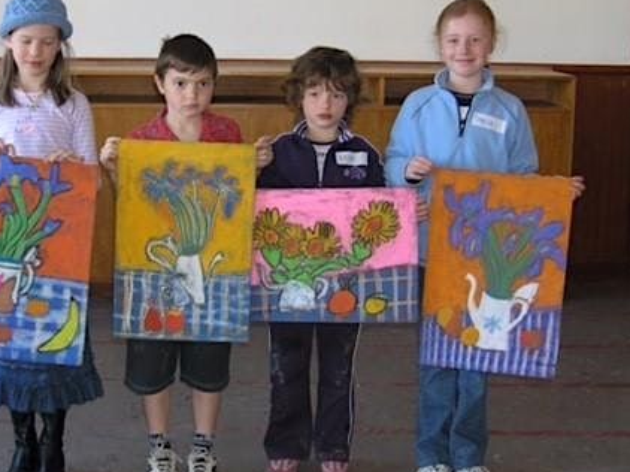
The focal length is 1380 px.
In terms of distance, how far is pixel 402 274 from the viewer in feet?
11.0

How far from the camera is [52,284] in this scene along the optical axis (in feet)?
10.6

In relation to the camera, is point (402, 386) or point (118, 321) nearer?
point (118, 321)

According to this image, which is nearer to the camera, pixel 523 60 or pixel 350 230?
pixel 350 230

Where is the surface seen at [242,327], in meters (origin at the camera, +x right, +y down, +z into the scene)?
(-0.17, 0.22, 3.26)

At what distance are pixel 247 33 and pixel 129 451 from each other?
268 centimetres

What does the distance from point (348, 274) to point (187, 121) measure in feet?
1.75

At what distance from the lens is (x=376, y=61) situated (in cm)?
606

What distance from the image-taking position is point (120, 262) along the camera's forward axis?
3262mm

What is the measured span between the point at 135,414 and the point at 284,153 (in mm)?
1161

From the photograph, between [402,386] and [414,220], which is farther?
[402,386]

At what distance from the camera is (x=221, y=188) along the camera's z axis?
324cm

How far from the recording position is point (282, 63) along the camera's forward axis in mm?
5976

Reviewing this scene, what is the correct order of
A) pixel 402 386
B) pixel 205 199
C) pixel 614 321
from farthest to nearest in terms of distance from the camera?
pixel 614 321 → pixel 402 386 → pixel 205 199

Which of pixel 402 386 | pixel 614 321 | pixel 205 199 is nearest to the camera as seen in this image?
pixel 205 199

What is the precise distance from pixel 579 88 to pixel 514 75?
591mm

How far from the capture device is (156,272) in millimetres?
3266

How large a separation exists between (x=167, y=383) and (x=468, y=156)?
0.93m

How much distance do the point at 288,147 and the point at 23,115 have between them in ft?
2.12

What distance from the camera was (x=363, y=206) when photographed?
3.31 m

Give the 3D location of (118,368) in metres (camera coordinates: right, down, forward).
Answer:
(-0.67, 0.45, 4.66)

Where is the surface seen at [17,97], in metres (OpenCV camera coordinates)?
(-0.72, -0.34, 3.31)

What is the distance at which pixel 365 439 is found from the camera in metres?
3.94
